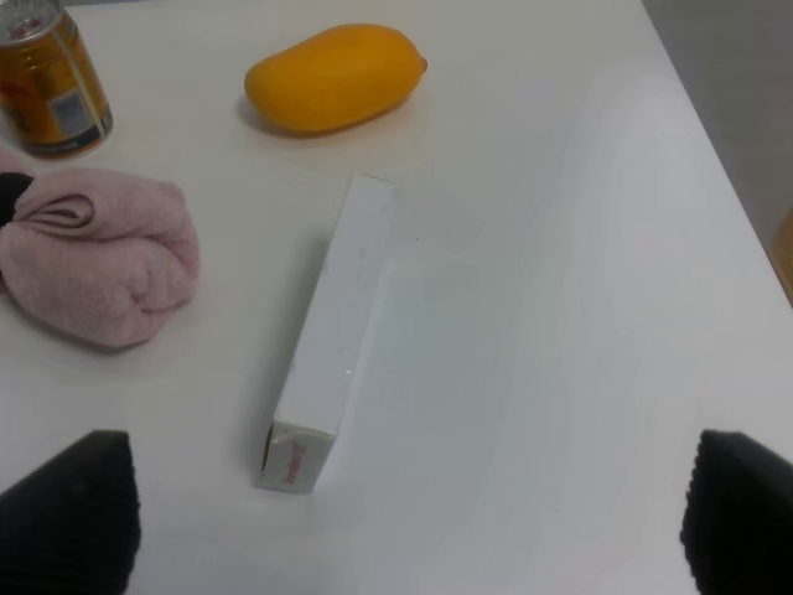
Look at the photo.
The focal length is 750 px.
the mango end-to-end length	11.8 cm
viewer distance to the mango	51.3 cm
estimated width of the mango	6.4 cm
